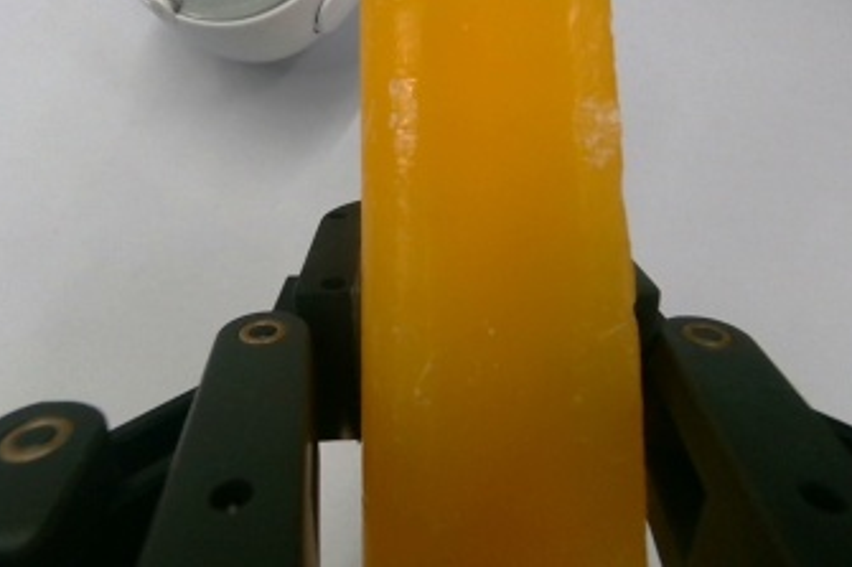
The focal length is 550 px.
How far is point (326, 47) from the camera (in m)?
0.231
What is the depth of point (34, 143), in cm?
21.7
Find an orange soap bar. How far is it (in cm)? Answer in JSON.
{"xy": [502, 385], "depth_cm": 6.9}
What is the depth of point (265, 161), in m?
0.219
